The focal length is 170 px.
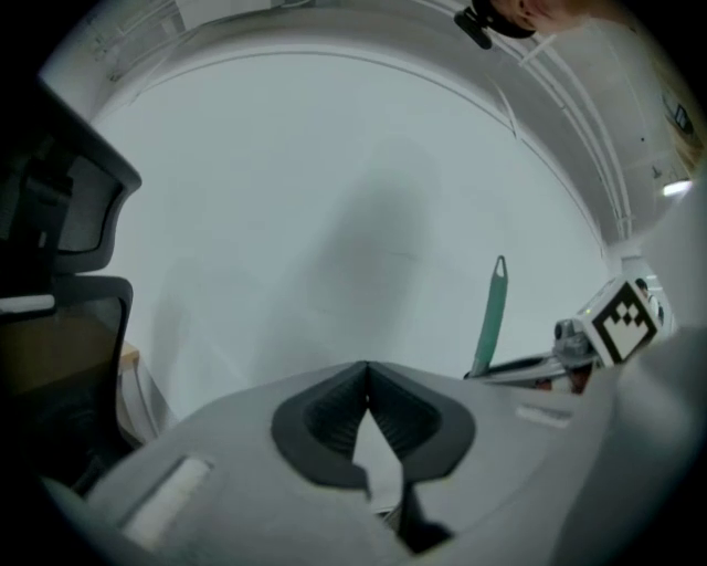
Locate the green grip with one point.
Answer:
(492, 315)

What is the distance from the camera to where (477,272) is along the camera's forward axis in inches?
17.63

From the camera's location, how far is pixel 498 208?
47.5 centimetres

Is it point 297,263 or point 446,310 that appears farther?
point 446,310

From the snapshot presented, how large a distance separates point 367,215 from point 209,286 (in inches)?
16.24

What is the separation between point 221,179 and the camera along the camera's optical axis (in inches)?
12.32

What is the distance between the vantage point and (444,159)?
436 millimetres

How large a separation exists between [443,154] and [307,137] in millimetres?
428

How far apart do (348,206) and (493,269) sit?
0.497 metres

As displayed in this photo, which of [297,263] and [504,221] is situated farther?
[504,221]

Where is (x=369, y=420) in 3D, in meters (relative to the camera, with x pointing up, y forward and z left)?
(-0.377, 0.376, -0.033)

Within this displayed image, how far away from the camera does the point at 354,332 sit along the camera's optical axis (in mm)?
381

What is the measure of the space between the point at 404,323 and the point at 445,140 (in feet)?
2.080

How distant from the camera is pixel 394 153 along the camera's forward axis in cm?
40.3

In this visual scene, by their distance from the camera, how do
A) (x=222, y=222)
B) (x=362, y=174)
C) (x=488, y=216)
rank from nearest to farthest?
1. (x=222, y=222)
2. (x=362, y=174)
3. (x=488, y=216)

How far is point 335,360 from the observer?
372 mm

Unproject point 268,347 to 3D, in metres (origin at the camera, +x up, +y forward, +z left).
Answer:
(-0.151, 0.344, 0.203)

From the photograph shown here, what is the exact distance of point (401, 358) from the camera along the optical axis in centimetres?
40.1
